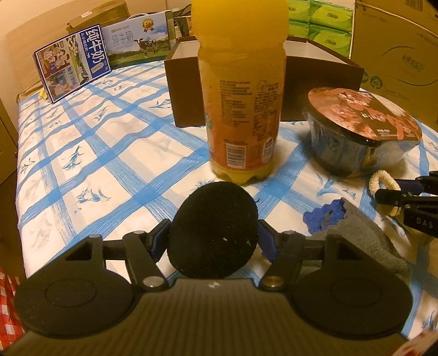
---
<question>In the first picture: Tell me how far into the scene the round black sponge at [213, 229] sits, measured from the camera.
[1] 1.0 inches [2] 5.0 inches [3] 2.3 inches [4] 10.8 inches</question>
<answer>2</answer>
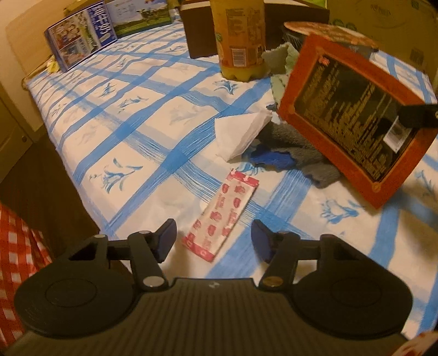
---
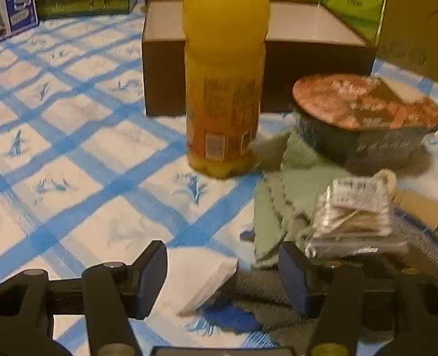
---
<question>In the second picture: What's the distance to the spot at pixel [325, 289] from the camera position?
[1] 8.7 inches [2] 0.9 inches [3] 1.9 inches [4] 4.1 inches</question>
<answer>3</answer>
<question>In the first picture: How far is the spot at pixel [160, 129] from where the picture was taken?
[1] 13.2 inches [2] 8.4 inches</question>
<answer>1</answer>
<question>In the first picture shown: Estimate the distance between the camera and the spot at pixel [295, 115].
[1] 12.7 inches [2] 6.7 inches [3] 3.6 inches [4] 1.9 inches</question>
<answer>1</answer>
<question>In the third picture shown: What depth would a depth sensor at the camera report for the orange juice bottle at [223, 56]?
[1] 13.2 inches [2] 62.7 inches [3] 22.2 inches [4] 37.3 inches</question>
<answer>1</answer>
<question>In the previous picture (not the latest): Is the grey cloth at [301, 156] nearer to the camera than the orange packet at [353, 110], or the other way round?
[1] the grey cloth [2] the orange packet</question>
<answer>2</answer>
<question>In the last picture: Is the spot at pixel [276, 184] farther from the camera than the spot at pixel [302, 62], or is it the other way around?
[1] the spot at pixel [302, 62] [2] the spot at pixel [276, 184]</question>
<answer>1</answer>
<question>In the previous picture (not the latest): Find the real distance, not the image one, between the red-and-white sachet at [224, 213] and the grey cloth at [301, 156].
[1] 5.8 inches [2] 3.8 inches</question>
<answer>2</answer>
